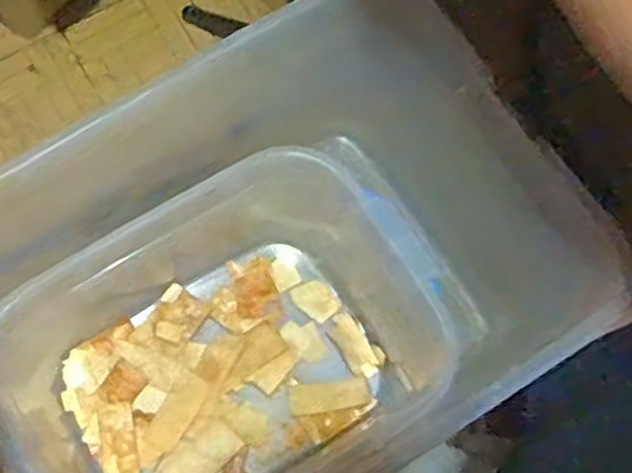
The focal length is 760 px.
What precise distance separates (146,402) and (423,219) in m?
0.344

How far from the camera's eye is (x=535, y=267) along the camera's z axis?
71.2 cm

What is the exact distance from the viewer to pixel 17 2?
1.153 m

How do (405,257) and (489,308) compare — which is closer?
(405,257)

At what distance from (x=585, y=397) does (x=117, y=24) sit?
0.973m

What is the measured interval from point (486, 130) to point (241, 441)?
0.357m

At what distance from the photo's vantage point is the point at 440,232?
81.8 cm

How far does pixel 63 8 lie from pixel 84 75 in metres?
0.117

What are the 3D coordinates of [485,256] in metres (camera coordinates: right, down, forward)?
(0.163, 0.020, 0.783)

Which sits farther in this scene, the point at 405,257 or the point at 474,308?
the point at 474,308

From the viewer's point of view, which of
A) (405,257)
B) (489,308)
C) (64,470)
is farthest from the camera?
(489,308)

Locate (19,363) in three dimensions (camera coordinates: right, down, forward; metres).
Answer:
(-0.280, 0.119, 0.687)

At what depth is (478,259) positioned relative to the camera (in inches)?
31.32

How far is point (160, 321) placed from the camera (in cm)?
73.3

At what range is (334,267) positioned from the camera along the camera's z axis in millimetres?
781

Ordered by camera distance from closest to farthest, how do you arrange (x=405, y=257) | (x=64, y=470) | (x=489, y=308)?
(x=405, y=257), (x=64, y=470), (x=489, y=308)

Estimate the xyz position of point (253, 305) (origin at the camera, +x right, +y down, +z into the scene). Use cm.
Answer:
(-6.5, 6.9, 76.6)

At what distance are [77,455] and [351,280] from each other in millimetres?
320

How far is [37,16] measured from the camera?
46.30 inches

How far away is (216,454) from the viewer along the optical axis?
71.3 cm

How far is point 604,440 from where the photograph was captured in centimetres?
48.1

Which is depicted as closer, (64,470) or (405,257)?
(405,257)

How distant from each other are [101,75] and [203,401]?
26.63 inches
